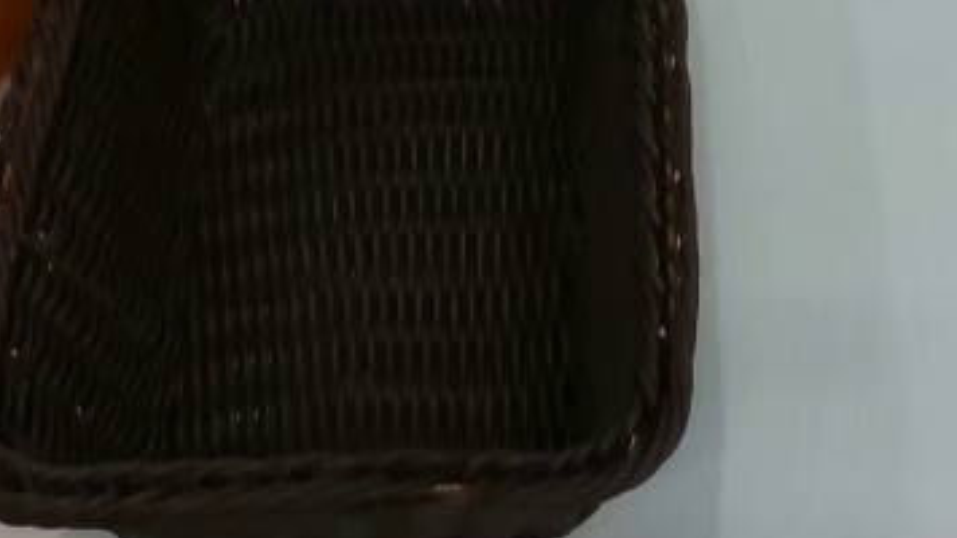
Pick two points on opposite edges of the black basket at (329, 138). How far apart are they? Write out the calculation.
True span ≈ 20.5 cm
Edges: (0, 109), (696, 203)
Span in pixels = √((696 − 0)² + (203 − 109)²) = 702 px
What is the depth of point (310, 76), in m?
0.595
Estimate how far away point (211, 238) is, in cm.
55.6
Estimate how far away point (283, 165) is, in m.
0.573
